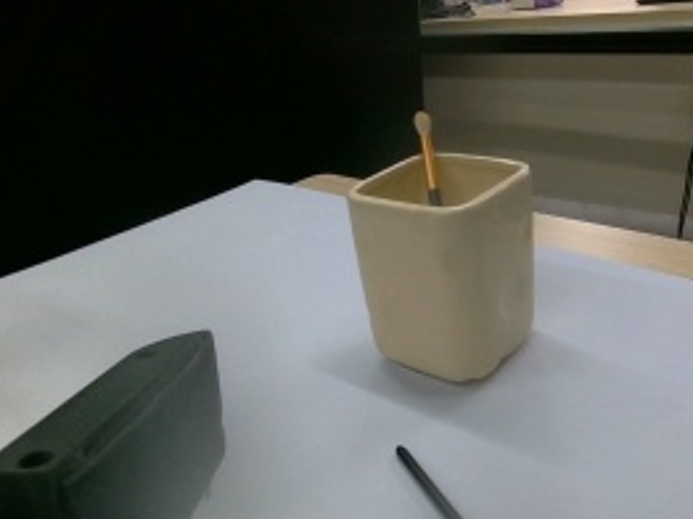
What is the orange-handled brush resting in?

A cream-coloured square cup.

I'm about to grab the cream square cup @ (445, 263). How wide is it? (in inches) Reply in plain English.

Something like 3.8in.

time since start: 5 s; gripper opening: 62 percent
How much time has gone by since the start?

5 seconds have gone by since the start.

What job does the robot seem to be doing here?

It may be putting brushes or sticks into a container or taking them out, though a single photo can't confirm which.

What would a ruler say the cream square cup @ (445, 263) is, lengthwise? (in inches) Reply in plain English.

It's 5.4in long.

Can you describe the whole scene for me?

A cream, square-sided cup stands on a pale table with a small orange-handled brush leaning inside it. A thin dark stick and a dark gripper-like part show at the bottom of the view. Behind the table there is a large black area on the left and a light shelf or counter on the right.

